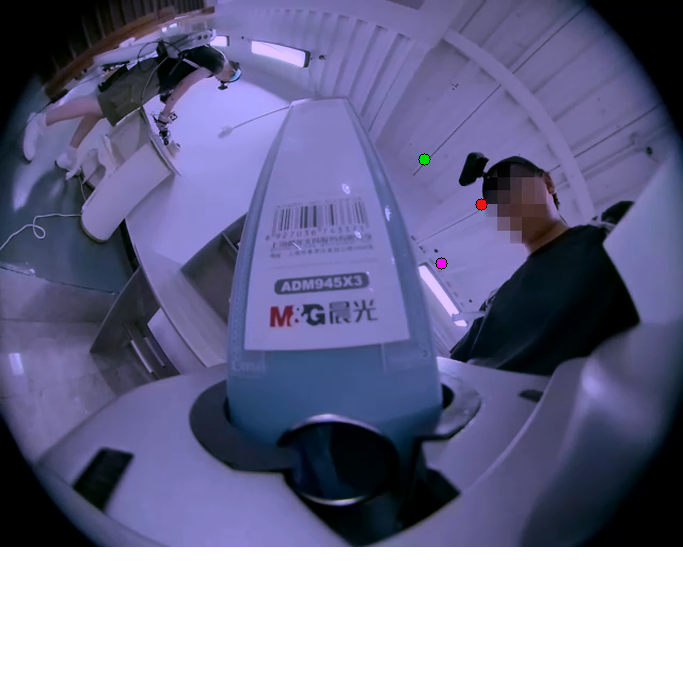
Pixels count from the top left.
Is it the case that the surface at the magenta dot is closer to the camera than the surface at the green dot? No.
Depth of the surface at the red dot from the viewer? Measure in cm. 121 centimeters.
